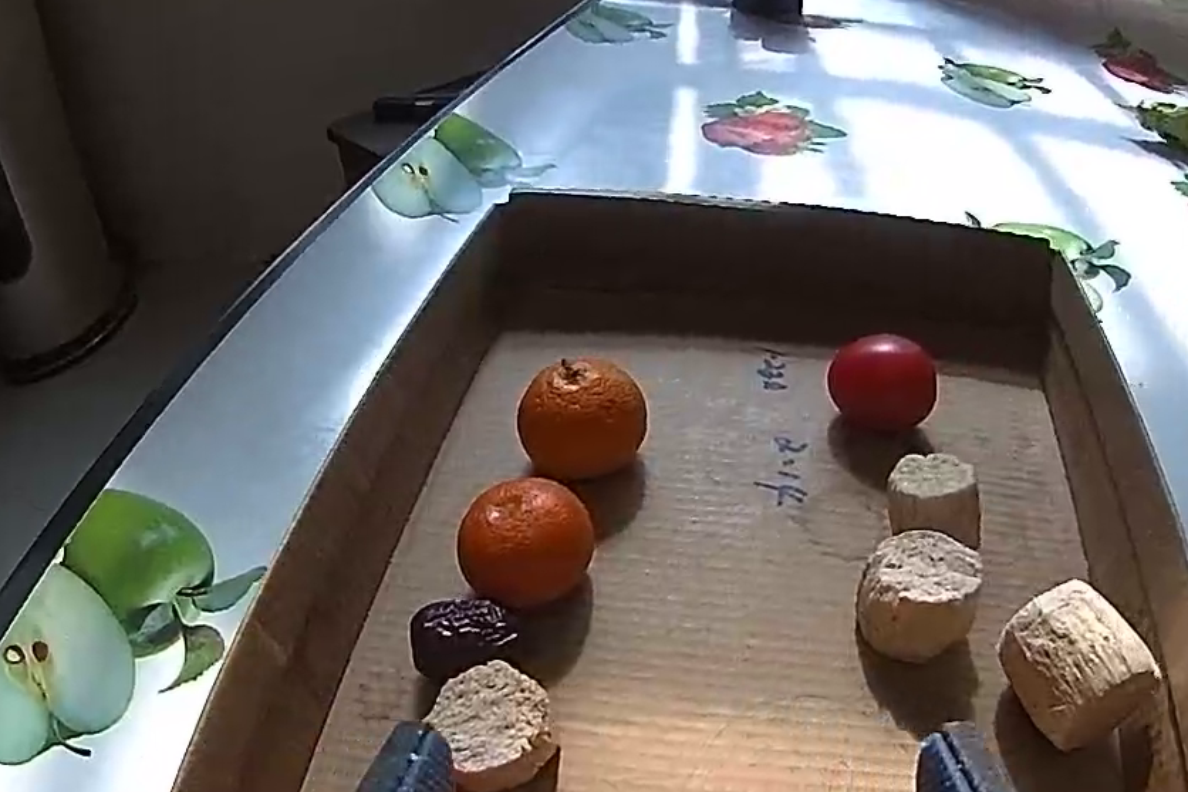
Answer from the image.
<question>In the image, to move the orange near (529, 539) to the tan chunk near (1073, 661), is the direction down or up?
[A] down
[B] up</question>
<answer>A</answer>
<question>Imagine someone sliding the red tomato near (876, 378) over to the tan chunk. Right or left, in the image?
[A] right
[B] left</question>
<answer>A</answer>
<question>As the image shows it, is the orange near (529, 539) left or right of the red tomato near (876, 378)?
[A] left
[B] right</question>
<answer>A</answer>
